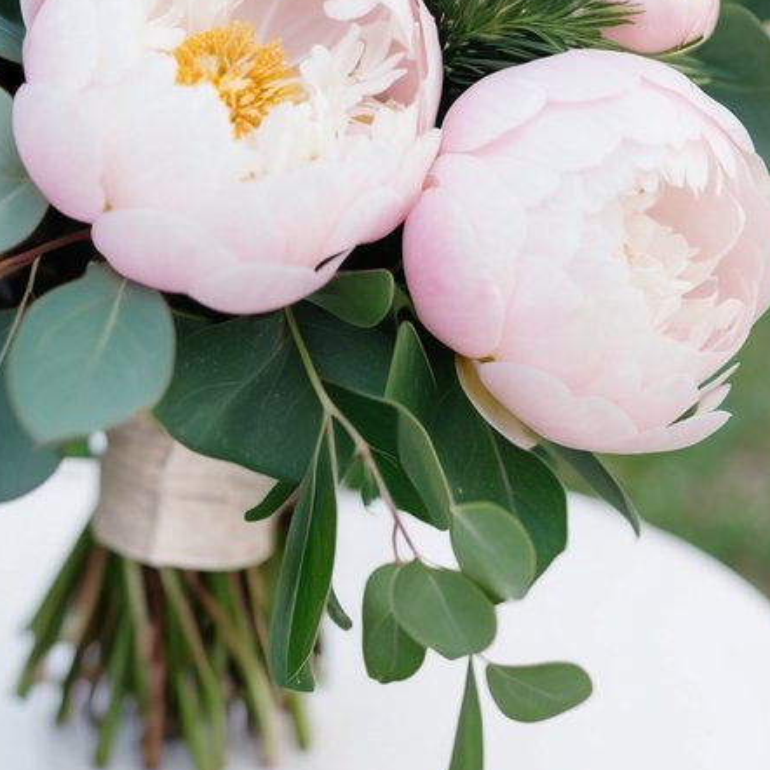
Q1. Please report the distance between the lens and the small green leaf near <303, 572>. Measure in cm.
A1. Maybe 88.5 cm.

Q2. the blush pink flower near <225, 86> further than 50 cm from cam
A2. Yes.

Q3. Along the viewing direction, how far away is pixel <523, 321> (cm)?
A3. The camera is 85.8 cm from pixel <523, 321>.

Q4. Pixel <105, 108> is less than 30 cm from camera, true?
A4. No.

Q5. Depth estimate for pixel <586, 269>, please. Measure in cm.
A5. About 85.6 cm.

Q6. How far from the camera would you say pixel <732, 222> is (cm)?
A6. Depth: 88.0 cm.

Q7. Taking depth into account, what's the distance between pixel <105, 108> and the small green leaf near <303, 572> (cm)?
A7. Roughly 13.3 cm in a straight line.

